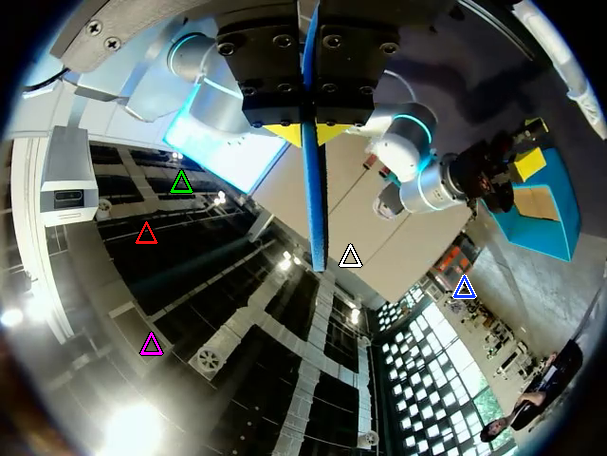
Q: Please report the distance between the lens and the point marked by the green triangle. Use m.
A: 8.08 meters
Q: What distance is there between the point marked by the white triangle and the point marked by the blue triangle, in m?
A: 6.61 meters
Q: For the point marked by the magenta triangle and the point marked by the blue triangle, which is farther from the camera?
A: the point marked by the blue triangle
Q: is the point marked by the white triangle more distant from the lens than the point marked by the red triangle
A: no
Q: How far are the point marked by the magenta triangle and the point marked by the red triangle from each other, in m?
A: 3.51 meters
